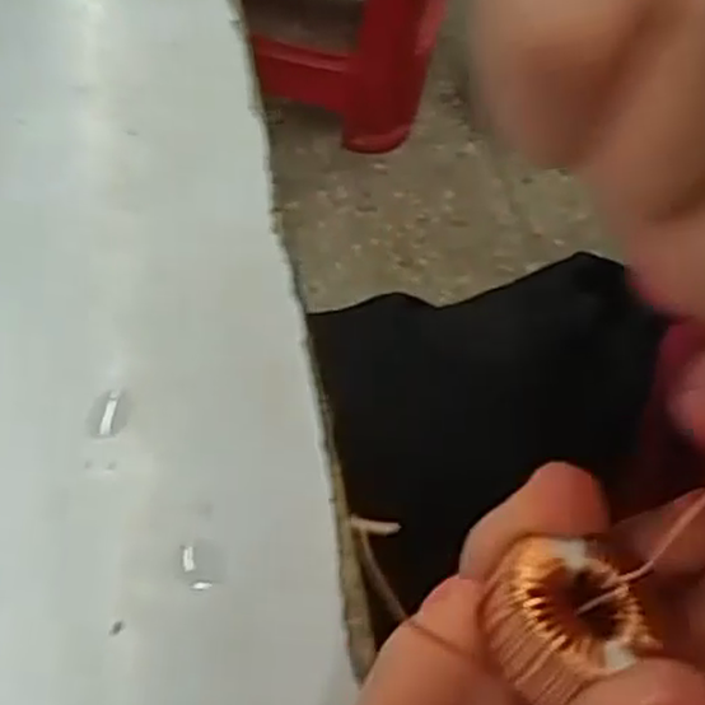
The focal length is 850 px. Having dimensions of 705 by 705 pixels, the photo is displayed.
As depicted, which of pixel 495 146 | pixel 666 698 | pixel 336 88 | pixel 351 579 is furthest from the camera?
pixel 495 146

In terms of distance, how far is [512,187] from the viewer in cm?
121.7

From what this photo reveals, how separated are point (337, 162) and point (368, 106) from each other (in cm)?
9.0

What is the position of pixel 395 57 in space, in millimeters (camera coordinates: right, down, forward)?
(57, -387, 1096)

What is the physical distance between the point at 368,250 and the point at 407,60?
0.841ft

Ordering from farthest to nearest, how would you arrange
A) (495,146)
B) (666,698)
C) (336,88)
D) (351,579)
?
(495,146)
(336,88)
(351,579)
(666,698)

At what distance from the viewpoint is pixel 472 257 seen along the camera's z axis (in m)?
1.130

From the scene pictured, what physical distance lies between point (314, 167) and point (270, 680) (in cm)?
103.5

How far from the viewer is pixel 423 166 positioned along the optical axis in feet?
3.956

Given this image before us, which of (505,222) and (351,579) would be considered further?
(505,222)

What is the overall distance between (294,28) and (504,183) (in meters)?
0.450

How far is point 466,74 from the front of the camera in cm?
130.4

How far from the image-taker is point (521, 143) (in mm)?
1262

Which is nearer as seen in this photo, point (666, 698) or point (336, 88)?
point (666, 698)

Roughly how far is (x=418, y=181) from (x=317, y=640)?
1046 mm

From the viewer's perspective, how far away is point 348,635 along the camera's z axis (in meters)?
0.189

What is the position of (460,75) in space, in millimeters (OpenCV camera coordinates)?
(167, -427, 1301)

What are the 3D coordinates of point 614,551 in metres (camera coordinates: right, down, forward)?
(0.039, 0.029, 0.137)

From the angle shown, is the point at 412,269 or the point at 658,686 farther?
the point at 412,269

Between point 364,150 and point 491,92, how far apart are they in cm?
25.8

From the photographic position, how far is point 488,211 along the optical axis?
1189mm

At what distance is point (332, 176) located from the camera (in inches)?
45.83

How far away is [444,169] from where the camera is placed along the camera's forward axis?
1.210 metres
